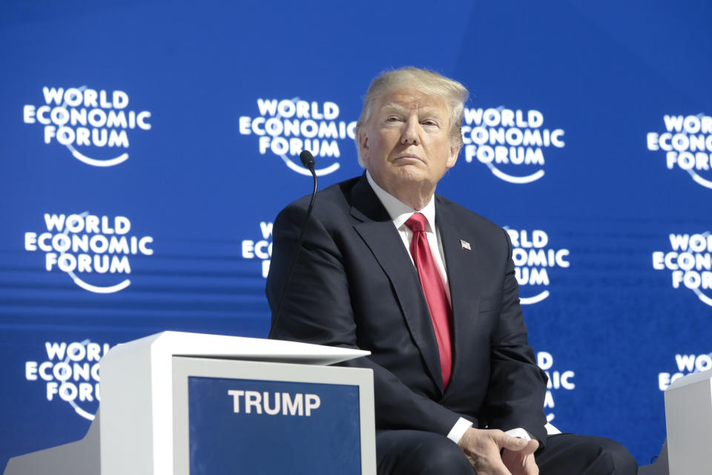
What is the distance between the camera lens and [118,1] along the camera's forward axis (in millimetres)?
6898

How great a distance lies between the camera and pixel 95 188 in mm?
6605

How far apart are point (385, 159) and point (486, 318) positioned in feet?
1.71

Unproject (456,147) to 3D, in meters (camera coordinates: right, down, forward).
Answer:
(0.29, -0.26, 5.54)

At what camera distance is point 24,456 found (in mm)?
5664

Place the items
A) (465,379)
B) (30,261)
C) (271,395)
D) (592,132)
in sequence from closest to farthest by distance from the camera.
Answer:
1. (271,395)
2. (465,379)
3. (30,261)
4. (592,132)

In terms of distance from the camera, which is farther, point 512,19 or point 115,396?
point 512,19

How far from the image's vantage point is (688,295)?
767 cm

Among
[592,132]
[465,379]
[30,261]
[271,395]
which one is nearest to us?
[271,395]

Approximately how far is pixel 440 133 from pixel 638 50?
296 cm

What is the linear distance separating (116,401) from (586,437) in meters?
1.71

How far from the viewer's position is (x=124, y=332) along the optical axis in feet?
21.4

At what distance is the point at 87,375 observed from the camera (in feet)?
21.1

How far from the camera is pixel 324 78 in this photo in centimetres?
722

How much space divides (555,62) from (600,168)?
1.57ft

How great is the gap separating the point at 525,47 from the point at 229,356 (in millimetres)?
4812

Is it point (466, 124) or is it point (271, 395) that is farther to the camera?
point (466, 124)

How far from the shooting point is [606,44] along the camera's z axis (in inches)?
313

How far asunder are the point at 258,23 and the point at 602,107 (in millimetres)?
1529

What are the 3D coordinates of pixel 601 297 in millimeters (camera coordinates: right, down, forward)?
(966, 234, 7531)

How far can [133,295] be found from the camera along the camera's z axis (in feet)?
21.6

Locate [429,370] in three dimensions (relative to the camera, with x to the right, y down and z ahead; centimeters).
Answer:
(18, 32, 467)

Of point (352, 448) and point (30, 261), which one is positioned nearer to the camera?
point (352, 448)
